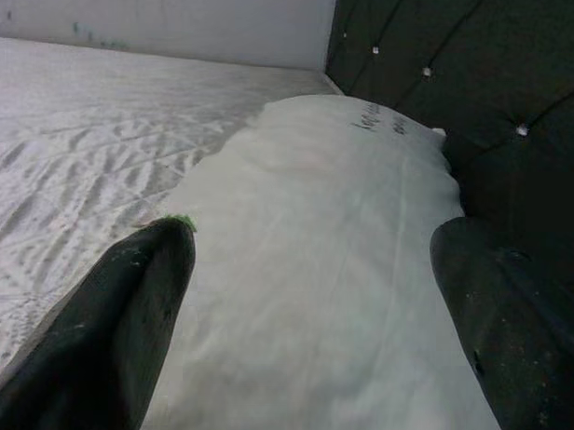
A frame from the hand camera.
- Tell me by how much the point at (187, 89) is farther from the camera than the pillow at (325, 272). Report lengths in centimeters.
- 74.2cm
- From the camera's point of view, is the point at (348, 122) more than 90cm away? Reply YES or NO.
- NO
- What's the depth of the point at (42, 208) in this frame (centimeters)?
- 50.0cm
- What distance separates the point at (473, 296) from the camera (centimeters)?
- 8.0cm
